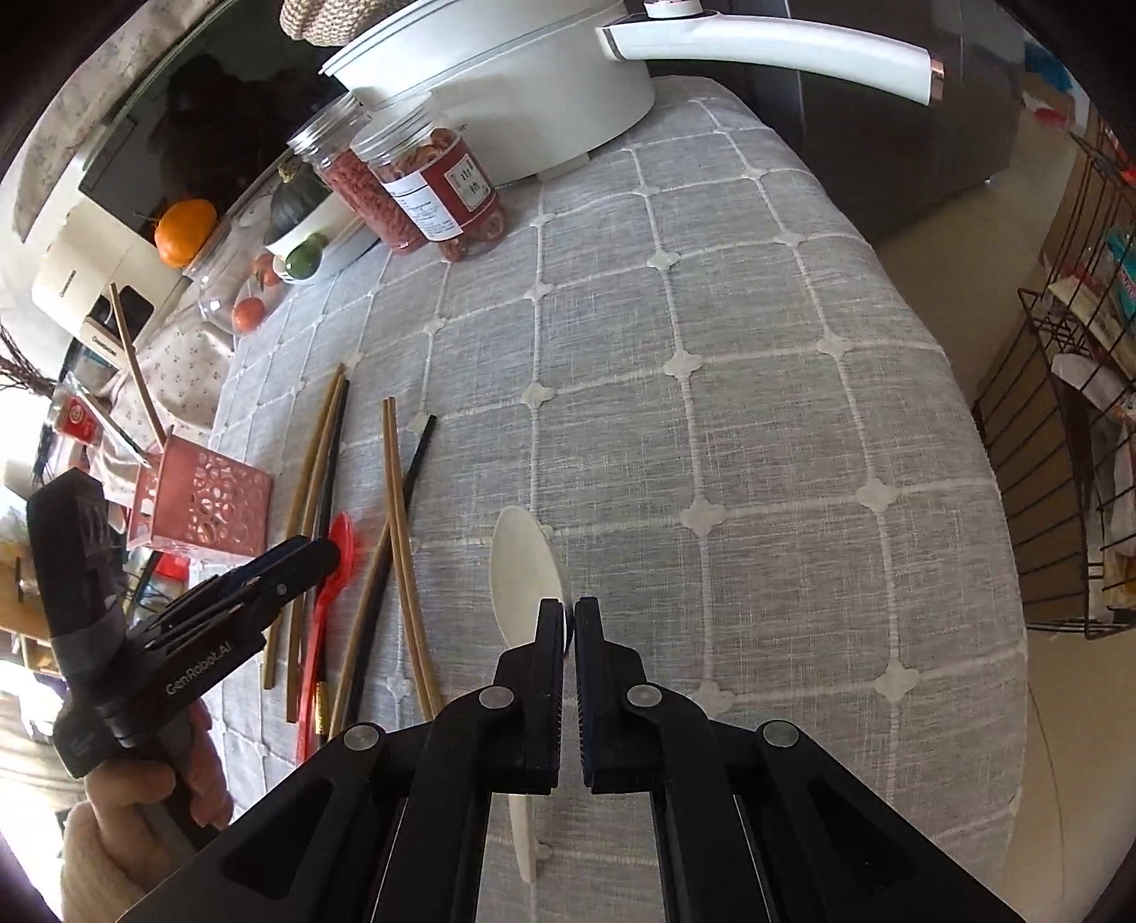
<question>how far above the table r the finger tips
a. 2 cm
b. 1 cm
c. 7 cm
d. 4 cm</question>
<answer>d</answer>
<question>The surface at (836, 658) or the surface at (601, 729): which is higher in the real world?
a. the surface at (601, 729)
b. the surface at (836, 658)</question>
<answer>a</answer>
